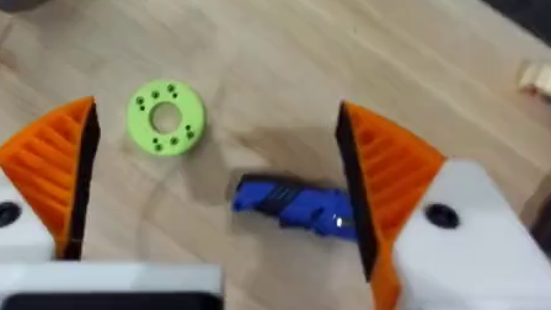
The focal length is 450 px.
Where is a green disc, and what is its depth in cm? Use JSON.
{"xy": [161, 92], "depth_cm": 51.2}
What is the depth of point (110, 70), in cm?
53.5
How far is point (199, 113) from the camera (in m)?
0.51
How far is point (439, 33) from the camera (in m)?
0.54
